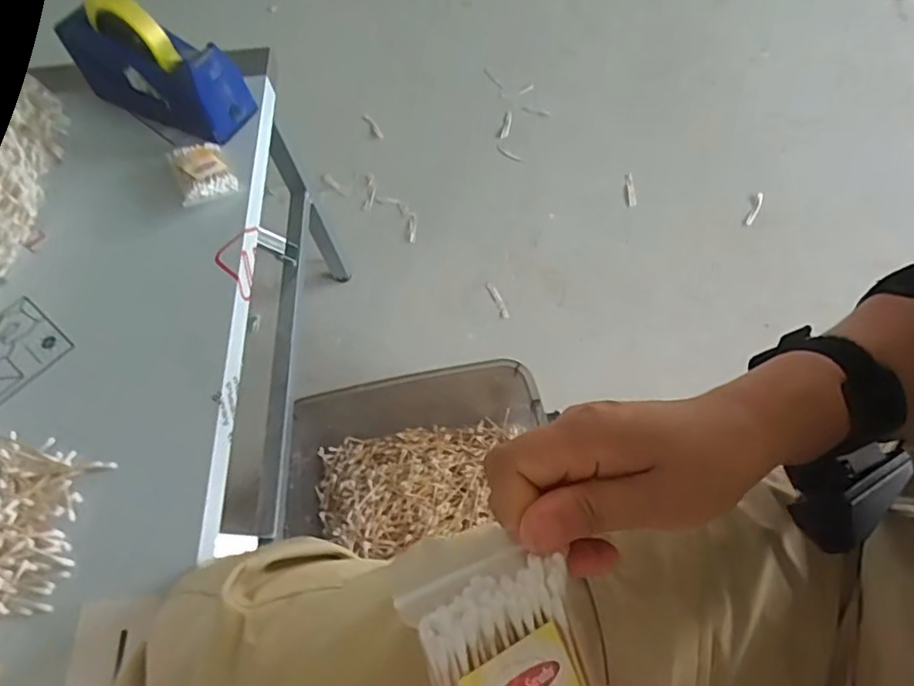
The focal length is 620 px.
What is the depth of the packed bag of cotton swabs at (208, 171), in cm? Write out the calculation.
Endpoints: (196, 143), (212, 200)
Actual size ≈ 6.5 cm
Apparent size = √((212 − 196)² + (200 − 143)²) = 59 px
Distance from the camera = focal length × actual size / apparent size = 620 × 6.5 / 59 = 68.3 cm
